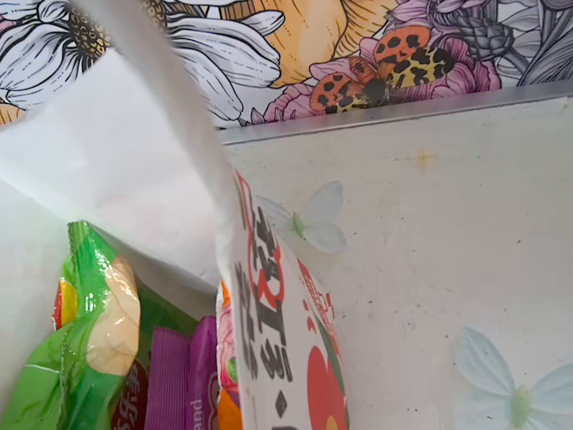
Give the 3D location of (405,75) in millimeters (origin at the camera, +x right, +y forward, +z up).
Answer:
(128, 494, 137)

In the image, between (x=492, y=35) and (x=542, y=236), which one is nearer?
(x=542, y=236)

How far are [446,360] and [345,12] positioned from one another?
317 mm

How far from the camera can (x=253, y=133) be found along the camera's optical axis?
511mm

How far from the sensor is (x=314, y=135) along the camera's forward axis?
0.487m

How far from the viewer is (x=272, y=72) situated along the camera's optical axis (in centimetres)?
48.0

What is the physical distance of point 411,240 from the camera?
0.399 metres

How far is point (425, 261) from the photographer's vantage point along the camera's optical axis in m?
0.386

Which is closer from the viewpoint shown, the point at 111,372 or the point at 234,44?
the point at 111,372

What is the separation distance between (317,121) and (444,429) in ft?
1.115

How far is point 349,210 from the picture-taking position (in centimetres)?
42.6

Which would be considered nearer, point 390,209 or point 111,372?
point 111,372

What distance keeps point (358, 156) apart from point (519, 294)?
202 mm

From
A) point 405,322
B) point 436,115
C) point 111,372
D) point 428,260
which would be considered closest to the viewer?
point 111,372

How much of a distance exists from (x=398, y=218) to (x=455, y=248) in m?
0.058

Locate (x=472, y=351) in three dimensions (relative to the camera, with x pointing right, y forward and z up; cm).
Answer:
(15.3, 33.7, -10.8)

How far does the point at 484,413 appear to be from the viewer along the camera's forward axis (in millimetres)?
309

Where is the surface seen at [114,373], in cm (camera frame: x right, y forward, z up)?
(-8.3, 18.1, -7.1)

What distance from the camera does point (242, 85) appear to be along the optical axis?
491 millimetres

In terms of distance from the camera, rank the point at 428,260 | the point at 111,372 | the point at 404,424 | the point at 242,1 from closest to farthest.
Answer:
the point at 111,372, the point at 404,424, the point at 428,260, the point at 242,1

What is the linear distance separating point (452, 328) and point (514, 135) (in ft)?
0.693

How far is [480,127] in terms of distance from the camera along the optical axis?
46.2 centimetres

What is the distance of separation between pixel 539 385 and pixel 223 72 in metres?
0.411
